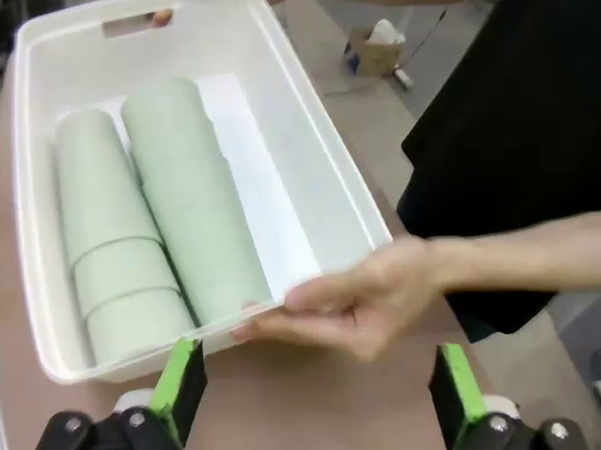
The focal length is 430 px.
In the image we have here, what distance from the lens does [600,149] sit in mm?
391

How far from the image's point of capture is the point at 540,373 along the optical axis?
1541 mm

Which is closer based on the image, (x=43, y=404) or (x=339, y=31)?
(x=43, y=404)

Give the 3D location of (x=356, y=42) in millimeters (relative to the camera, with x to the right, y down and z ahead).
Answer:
(330, -1061, 2327)

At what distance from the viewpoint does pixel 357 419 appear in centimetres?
46.9

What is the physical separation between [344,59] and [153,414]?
2.666 m

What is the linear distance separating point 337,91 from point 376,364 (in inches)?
80.18

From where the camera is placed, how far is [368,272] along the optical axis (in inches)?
10.69

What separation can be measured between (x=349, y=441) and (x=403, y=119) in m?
2.082

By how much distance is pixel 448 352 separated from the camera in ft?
0.445

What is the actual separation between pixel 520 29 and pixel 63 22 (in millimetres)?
510

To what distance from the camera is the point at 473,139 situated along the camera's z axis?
1.796 ft

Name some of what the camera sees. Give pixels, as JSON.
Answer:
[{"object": "cups", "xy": [154, 223]}]

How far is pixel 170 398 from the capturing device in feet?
0.368

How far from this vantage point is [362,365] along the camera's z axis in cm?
50.9

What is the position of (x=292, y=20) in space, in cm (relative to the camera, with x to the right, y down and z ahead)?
(-5.2, -139.3, 270.2)

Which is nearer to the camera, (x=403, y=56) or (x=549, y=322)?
(x=549, y=322)
